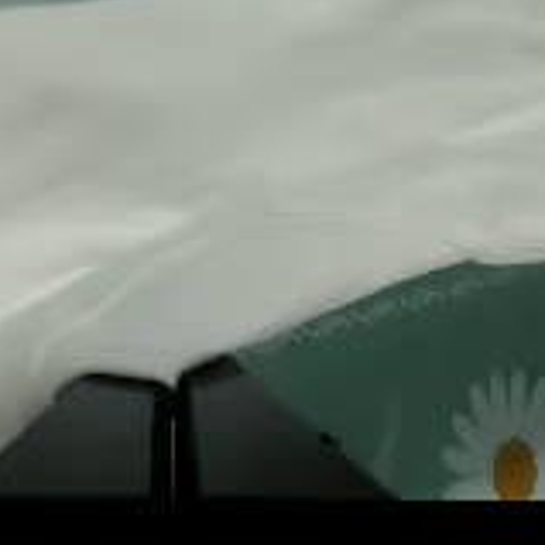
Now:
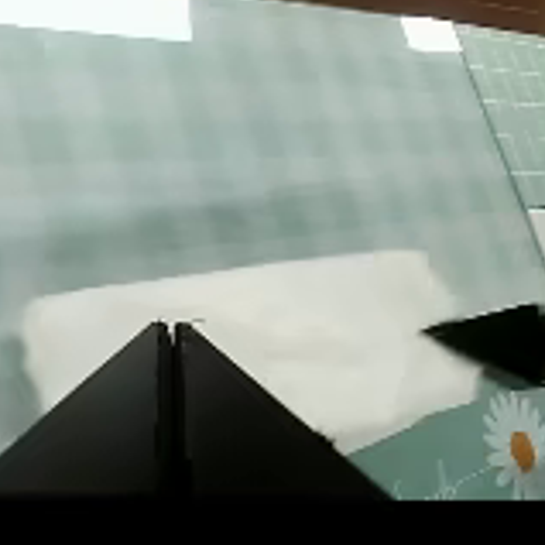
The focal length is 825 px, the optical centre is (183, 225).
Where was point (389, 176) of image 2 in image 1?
out of view
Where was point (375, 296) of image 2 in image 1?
out of view
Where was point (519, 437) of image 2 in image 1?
out of view
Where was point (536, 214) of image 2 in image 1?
out of view
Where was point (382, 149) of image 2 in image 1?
out of view
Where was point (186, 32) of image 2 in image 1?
out of view
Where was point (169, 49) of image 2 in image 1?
out of view
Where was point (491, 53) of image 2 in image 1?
out of view
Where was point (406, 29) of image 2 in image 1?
out of view
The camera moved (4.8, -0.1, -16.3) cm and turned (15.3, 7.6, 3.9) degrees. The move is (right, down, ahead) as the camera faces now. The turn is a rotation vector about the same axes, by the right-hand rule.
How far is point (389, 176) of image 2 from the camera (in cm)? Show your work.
Match in image 1: out of view, so can't triangulate
Depth ≈ 84.0 cm
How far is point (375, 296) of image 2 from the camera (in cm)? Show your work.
Match in image 1: out of view, so can't triangulate
Depth ≈ 76.3 cm
